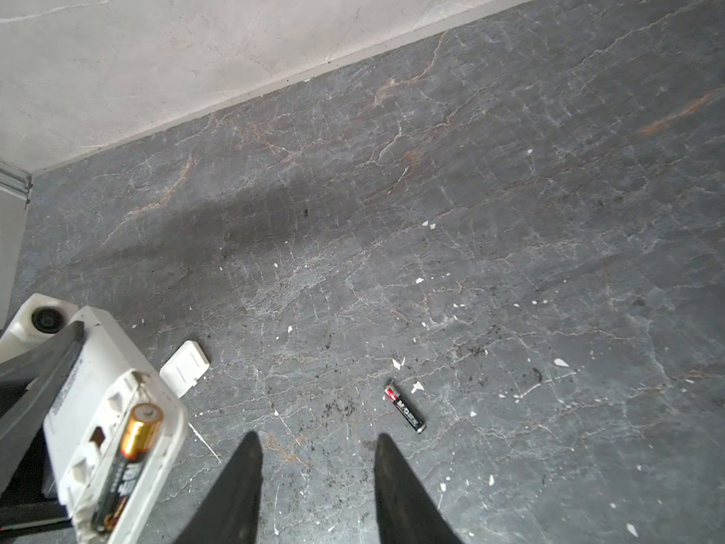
<question>Annotating this image, I draw a line starting at the remote control and ending at the gripper. Does it head left or right?
Options: right | left</question>
<answer>right</answer>
<question>If the camera pans left, does the remote control leave the frame later or earlier than whatever is at the centre right now?
Options: later | earlier</question>
<answer>later</answer>
